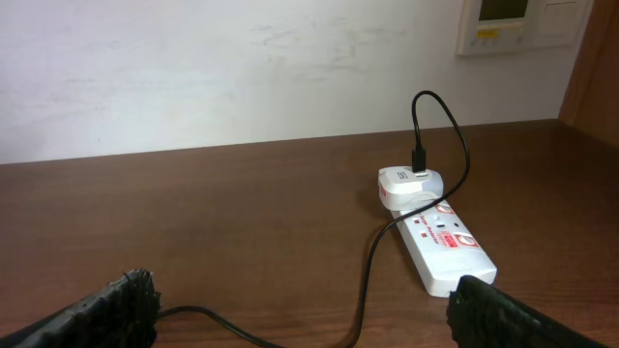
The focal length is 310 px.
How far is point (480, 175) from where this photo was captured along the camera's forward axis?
0.468 metres

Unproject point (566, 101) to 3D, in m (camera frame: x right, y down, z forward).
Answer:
(0.518, -0.142, 0.620)

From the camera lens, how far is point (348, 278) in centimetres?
31.3

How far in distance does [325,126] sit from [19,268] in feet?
1.614

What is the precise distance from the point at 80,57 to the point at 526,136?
0.801 meters

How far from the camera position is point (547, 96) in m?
0.619

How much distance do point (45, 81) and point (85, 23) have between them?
132 millimetres

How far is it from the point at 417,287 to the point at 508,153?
355 millimetres

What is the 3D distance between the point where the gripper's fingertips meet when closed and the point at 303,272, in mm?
239

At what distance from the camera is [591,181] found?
437 millimetres

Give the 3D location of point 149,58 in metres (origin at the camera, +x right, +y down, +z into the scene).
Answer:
(-0.270, -0.197, 0.534)

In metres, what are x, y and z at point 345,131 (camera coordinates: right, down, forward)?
(0.078, -0.082, 0.627)

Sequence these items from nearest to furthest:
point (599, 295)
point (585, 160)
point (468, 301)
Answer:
1. point (468, 301)
2. point (599, 295)
3. point (585, 160)

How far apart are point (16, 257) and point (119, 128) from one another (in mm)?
287

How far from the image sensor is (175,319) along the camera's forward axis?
0.284 m

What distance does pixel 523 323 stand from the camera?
2.60 inches

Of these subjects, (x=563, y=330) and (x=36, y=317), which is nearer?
(x=563, y=330)

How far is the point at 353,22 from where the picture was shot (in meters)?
0.530

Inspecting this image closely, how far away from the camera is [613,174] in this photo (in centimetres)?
44.9

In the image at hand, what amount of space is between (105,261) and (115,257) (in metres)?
0.010

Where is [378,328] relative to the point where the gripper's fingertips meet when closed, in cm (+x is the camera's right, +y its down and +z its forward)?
(6.1, 9.7, 17.0)

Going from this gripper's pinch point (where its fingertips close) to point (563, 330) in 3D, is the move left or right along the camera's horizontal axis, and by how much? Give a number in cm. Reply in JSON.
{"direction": "right", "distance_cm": 5.1}

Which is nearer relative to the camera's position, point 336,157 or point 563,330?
point 563,330

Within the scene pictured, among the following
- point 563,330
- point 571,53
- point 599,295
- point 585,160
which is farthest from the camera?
point 571,53

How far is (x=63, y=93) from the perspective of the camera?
0.552 meters

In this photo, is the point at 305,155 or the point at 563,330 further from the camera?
the point at 305,155

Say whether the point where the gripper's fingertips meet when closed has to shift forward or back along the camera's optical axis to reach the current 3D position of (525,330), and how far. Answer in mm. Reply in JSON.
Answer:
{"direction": "back", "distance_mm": 29}
